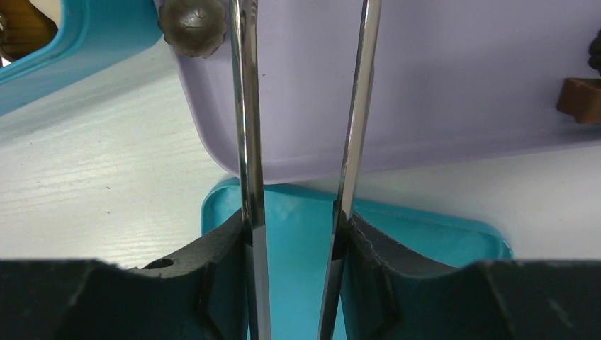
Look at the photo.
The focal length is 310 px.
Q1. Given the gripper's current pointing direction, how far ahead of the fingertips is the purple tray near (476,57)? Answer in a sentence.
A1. Ignoring sideways offset, the purple tray near (476,57) is ahead of the fingertips along the tool axis by 1.8 in.

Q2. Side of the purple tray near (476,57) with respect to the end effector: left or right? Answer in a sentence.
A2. From the hand's current position, the purple tray near (476,57) is to the right.

